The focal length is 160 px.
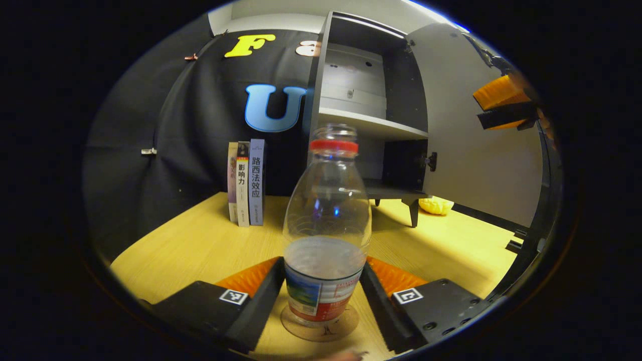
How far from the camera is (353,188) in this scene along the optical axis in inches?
3.72

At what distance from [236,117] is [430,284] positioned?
0.86 metres

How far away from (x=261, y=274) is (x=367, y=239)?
0.08 m

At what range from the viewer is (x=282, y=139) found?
718 mm

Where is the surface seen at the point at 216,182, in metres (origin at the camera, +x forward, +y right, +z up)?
(0.673, -0.504, -0.001)

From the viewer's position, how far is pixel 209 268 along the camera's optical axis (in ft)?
0.64

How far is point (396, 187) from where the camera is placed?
460 millimetres

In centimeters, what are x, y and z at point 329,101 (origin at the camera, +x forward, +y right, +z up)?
(58.4, 4.2, 37.9)

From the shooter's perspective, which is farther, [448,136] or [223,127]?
[223,127]

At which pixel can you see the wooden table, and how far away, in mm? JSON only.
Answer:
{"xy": [201, 245], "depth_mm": 255}

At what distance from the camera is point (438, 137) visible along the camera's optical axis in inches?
13.97

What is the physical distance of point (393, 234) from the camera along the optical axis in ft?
1.32

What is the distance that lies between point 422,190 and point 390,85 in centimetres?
55.5

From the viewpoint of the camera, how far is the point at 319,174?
97 millimetres

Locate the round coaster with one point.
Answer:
[321,326]

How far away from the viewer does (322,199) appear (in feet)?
0.30

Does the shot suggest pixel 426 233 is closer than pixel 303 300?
No

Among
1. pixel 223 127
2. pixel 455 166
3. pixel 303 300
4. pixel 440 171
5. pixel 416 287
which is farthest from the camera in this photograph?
pixel 223 127

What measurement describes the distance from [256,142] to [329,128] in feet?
1.01
